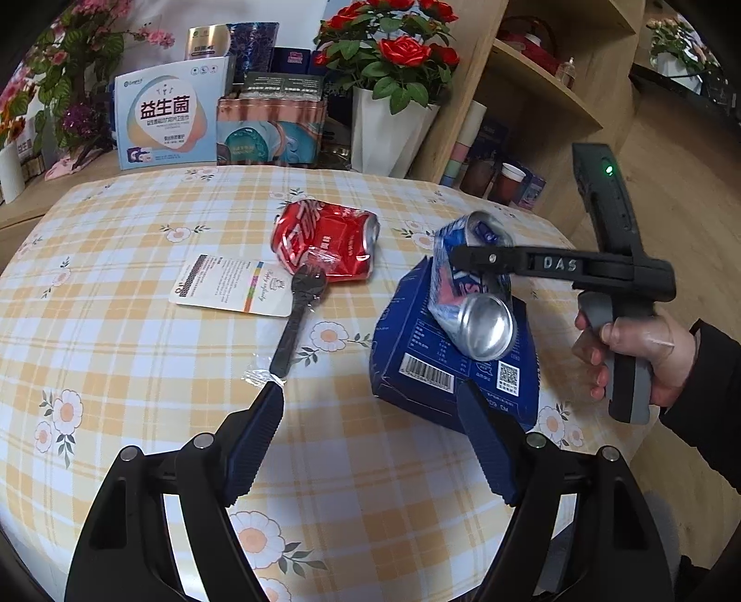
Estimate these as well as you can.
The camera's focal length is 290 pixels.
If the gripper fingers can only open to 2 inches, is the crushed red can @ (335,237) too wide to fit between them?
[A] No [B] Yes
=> B
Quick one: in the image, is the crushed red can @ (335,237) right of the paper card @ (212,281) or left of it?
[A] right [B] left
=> A
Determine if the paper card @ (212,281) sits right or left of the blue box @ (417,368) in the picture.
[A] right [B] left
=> B
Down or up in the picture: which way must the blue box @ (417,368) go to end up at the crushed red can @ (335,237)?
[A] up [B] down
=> A
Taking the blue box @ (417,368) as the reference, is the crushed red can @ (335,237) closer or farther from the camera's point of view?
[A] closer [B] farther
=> B
